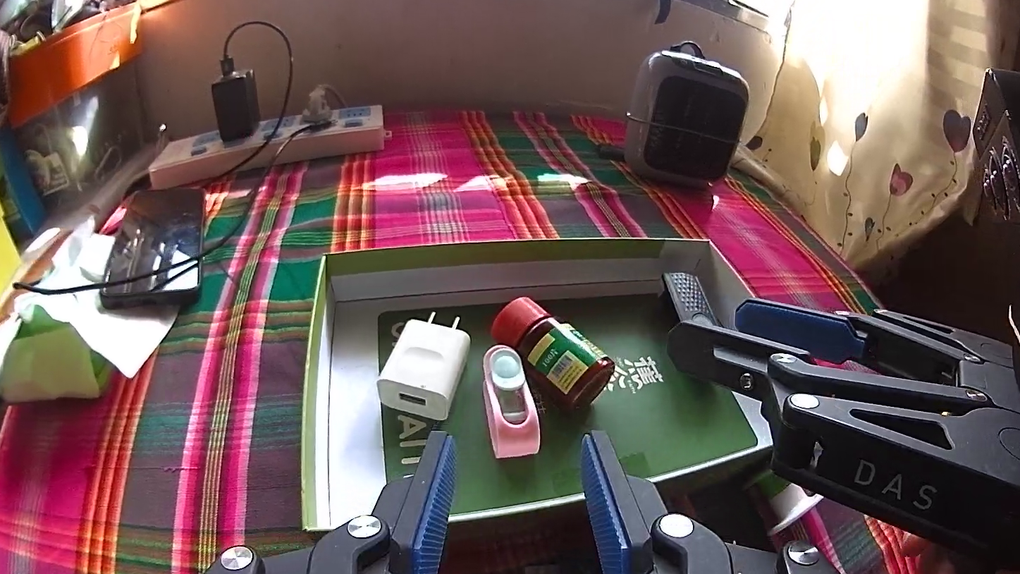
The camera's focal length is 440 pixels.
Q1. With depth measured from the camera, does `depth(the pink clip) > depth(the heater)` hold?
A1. No.

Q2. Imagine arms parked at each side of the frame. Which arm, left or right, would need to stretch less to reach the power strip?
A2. Left.

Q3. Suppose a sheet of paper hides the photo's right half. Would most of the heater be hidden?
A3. Yes.

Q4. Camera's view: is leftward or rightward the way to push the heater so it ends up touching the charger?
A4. Leftward.

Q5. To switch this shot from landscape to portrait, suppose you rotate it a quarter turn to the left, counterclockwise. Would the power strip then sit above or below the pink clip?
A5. Below.

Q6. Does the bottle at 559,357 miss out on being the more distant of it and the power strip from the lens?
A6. Yes.

